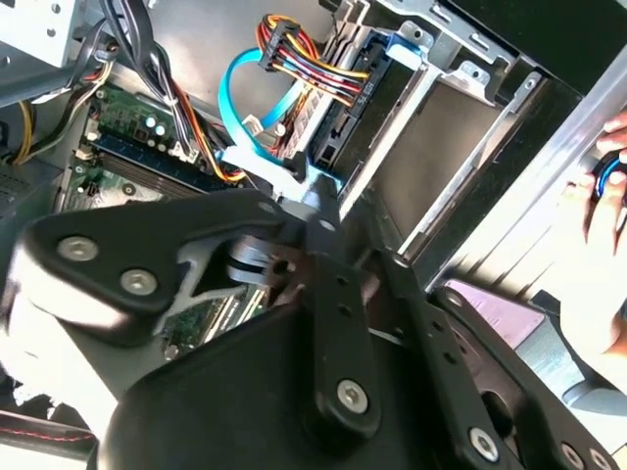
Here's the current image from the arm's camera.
what depth is point (468, 116) at
(in centimetres) Digits only. -> 25.0
what depth is point (444, 238) at
(in centimetres) Digits only. -> 21.4
what depth is point (201, 238) at
(in centimetres) Digits only. -> 9.0
what depth is point (271, 417) at
(in centimetres) Digits only. -> 6.2
what depth is point (594, 58) at
(in centimetres) Digits only. -> 17.1
what depth is point (506, 453) at
(in centimetres) Digits only. -> 6.7
